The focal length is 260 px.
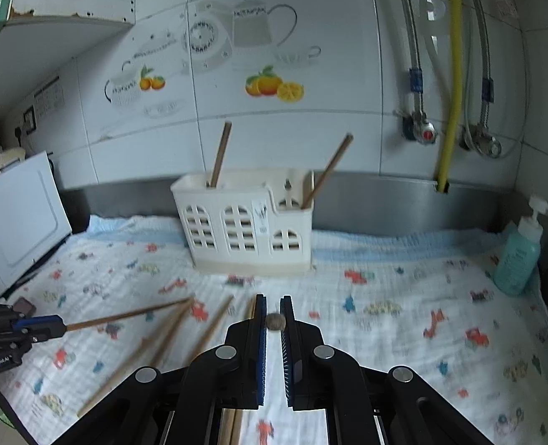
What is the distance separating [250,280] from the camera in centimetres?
37.0

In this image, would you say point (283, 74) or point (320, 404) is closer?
point (320, 404)

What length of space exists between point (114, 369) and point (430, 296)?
42.7 centimetres

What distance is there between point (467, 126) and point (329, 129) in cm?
25.2

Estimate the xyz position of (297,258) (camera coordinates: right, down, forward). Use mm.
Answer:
(34, 51, 361)

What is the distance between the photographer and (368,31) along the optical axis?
316mm

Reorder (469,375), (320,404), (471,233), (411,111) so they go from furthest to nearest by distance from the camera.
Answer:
(471,233) → (411,111) → (469,375) → (320,404)

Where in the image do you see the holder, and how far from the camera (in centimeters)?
(236, 196), 31.9 centimeters

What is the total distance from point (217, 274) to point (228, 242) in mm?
64

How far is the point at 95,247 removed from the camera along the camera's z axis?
1.588 ft

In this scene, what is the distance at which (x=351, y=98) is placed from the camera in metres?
0.381

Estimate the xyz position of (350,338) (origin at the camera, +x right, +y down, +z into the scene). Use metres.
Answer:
(0.090, 0.133, 0.267)

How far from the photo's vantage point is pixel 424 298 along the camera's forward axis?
0.987 feet

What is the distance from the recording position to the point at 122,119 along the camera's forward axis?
46.4 cm

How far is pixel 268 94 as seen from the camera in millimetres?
404

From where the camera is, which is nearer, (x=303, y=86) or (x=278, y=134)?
(x=303, y=86)

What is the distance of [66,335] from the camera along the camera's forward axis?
0.265m

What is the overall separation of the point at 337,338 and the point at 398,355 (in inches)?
3.01
